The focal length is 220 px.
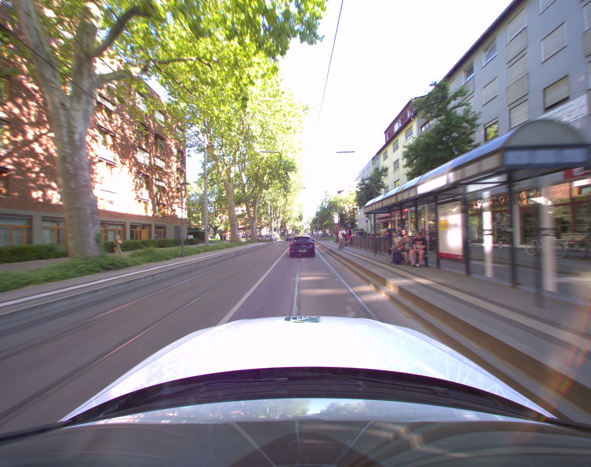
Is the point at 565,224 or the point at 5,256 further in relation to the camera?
the point at 5,256

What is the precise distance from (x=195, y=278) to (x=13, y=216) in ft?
54.9

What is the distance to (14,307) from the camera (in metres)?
3.97

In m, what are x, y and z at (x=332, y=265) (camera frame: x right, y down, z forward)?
(1.56, 1.56, 10.44)

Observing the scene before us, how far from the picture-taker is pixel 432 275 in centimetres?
607

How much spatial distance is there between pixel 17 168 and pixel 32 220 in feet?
11.6

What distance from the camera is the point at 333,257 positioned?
13260 mm

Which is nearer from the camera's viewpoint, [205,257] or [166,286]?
[166,286]

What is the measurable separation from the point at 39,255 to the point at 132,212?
11.3m

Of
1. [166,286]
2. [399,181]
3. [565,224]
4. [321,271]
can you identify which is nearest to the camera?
[166,286]

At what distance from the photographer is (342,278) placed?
289 inches

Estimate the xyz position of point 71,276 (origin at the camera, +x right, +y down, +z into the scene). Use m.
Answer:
(-7.37, 1.41, 7.14)

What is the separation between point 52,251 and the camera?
1523 cm

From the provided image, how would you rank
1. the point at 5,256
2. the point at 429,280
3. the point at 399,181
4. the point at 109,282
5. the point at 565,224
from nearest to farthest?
the point at 429,280, the point at 109,282, the point at 565,224, the point at 5,256, the point at 399,181

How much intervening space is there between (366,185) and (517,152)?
27.8 metres

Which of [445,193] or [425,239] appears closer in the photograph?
[445,193]

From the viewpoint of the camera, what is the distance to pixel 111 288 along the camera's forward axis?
227 inches

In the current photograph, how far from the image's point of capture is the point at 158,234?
1173 inches

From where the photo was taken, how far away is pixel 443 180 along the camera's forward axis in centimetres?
500

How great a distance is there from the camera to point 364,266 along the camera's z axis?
7.74 meters

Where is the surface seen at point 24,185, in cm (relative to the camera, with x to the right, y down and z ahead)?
(-1900, -315, 1529)

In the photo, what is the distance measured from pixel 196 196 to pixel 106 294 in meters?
69.2

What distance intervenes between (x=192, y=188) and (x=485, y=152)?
2963 inches
